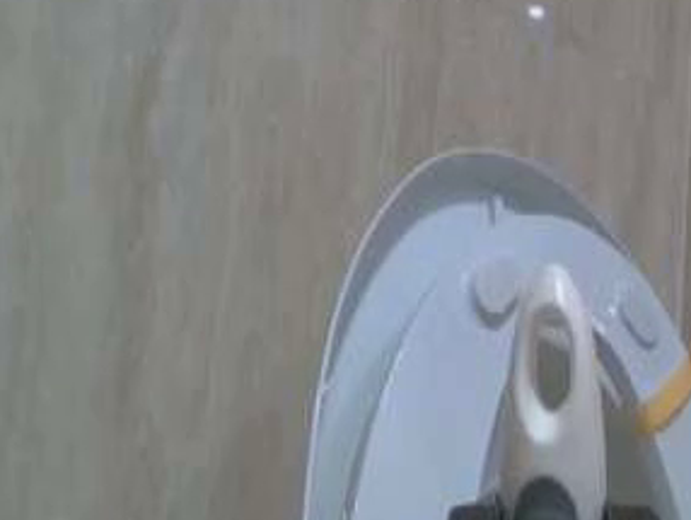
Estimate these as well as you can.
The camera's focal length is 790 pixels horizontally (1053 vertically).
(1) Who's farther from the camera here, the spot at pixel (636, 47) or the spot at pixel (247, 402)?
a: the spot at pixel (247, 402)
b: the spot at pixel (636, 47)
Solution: b
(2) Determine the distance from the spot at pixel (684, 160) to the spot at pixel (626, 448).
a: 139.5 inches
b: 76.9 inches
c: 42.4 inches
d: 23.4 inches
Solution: d
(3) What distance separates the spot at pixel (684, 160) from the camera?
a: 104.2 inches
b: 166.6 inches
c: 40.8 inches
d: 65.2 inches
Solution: c
